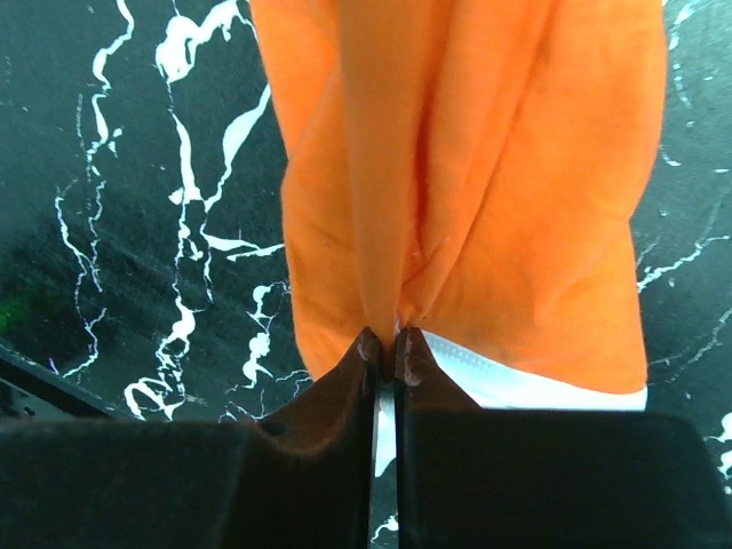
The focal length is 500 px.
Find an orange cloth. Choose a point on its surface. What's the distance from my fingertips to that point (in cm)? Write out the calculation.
Where the fingertips would meet: at (389, 338), depth ≈ 14.9 cm
Orange cloth: at (470, 109), depth ≈ 12.0 cm
Ahead = object depth − fingertip depth = 12.0 − 14.9 = -2.9 cm
Right of the fingertips ≈ 2.1 cm
Down from the fingertips ≈ -5.9 cm
Total distance = √(ahead² + right² + down²) = √((-2.9)² + 2.1² + (-5.9)²) = 6.9 cm
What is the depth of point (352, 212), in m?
0.134
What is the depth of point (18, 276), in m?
0.215
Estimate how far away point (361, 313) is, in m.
0.147
